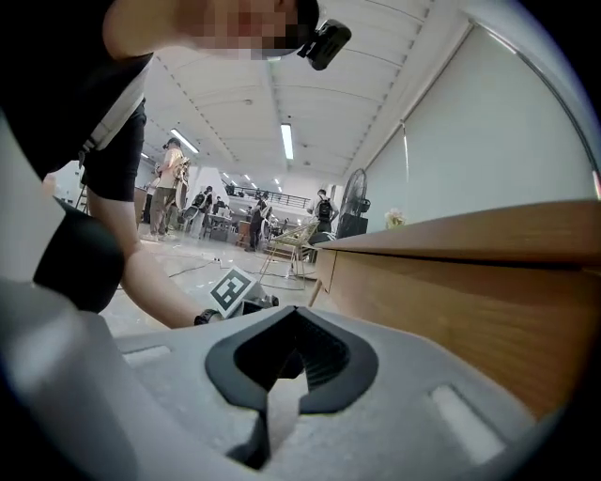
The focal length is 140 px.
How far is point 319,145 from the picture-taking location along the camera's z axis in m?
4.142

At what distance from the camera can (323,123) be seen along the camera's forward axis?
9.852 feet

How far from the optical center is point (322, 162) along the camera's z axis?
482.9 centimetres

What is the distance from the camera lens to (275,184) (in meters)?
5.271

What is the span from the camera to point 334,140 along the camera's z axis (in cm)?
369.8

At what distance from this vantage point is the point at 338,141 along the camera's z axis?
12.103 ft

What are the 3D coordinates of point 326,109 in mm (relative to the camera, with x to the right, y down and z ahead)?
(588, -2815, 2472)

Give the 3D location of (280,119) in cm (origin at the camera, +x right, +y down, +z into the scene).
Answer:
(-50.8, -311.3, 311.3)

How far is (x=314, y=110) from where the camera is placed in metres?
2.576

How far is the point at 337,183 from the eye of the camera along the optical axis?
492.6cm

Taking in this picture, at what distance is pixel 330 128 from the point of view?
3153 mm

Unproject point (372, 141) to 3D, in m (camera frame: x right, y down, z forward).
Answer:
(1.674, -2.212, 2.697)
